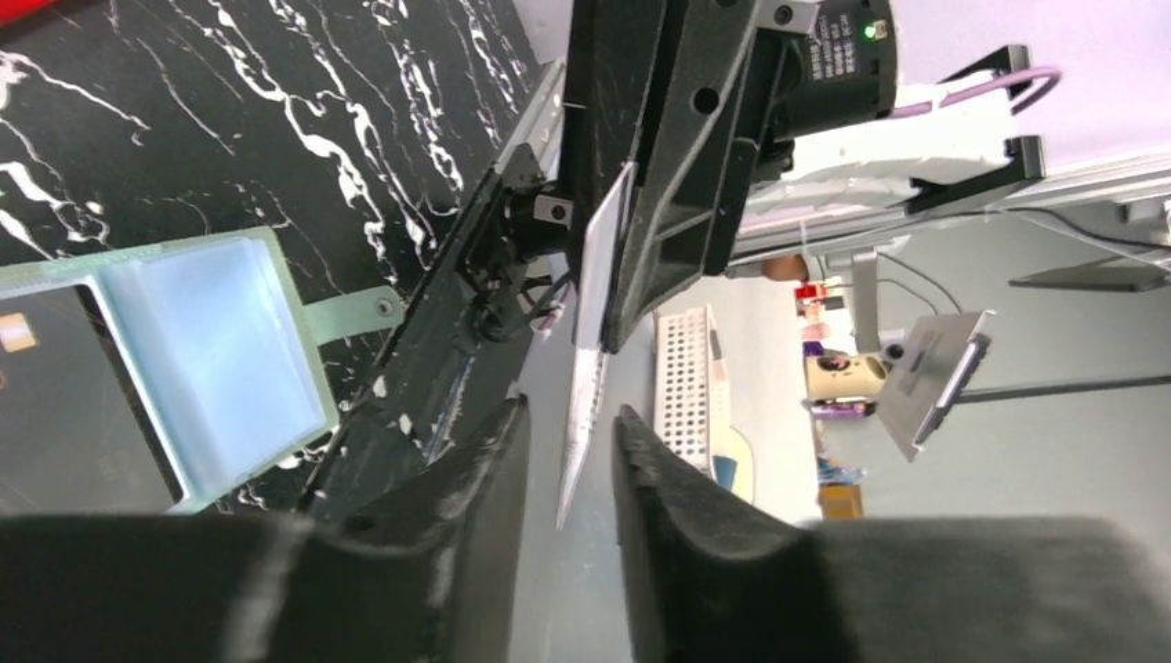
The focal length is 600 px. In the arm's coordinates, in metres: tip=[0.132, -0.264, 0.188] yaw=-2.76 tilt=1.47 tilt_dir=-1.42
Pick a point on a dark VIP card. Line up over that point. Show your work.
Dark VIP card: at (83, 462)
Spot straight below the gripper: (132, 465)
Gap right in the image ≈ -0.016 m
Gap up in the image ≈ -0.002 m
Image right, in the arm's axes = (cos(yaw), sin(yaw)) = (cos(-2.76), sin(-2.76)) = (-0.928, -0.372)
Image up, in the arm's axes = (-sin(yaw), cos(yaw)) = (0.372, -0.928)
Move = gap right · image right + gap up · image up = -0.016 · (-0.928, -0.372) + (-0.002) · (0.372, -0.928) = (0.014, 0.008) m
Target = tip + move = (0.132, -0.264) + (0.014, 0.008) = (0.146, -0.256) m
Distance to move = √(0.014² + 0.008²) = 0.016 m
Lined up before the move (within 0.02 m)? 0.016 < 0.02, so yes
